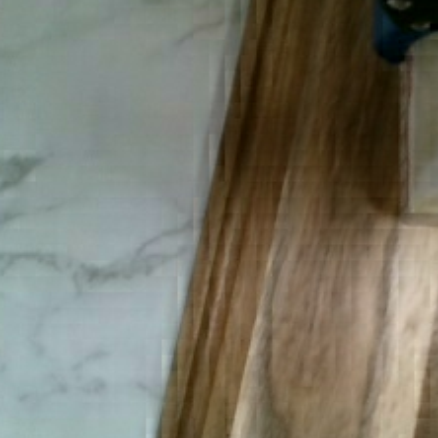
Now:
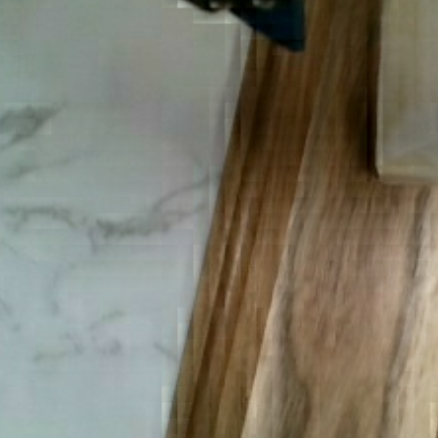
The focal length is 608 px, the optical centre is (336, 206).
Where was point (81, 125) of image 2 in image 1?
[67, 173]
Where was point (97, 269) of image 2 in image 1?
[81, 311]
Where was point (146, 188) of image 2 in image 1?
[130, 233]
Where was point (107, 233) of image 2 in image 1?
[91, 277]
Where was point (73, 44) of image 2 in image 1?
[60, 96]
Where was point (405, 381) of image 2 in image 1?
[378, 415]
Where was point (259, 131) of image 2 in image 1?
[239, 180]
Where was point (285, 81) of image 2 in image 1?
[263, 135]
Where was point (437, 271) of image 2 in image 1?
[405, 311]
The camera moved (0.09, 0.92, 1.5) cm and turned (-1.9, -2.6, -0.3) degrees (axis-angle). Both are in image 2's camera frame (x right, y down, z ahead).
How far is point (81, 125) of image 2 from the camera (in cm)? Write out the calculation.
Match in image 1: (67, 173)
Lens distortion: small
With the camera's turn undone = (67, 173) rotated by (1.9, 2.6, 0.3) degrees = (99, 152)
Disparity in y = 152 - 125 = 27 px
Pixels from centre = 152 - 206 = -54 px
Depth = (focal length * move down - pixels from centre * move ahead) / disparity = (608 * 0.92 - (-54) * 1.5) / 27 = (559.36 - (-81)) / 27 = 640.36 / 27 = 23.7 cm
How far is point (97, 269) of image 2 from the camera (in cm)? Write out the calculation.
Match in image 1: (81, 311)
Lens distortion: small
With the camera's turn undone = (81, 311) rotated by (1.9, 2.6, 0.3) degrees = (114, 287)
Disparity in y = 287 - 269 = 18 px
Pixels from centre = 287 - 206 = 81 px
Depth = (focal length * move down - pixels from centre * move ahead) / disparity = (608 * 0.92 - 81 * 1.5) / 18 = (559.36 - 121.5) / 18 = 437.86 / 18 = 24.3 cm
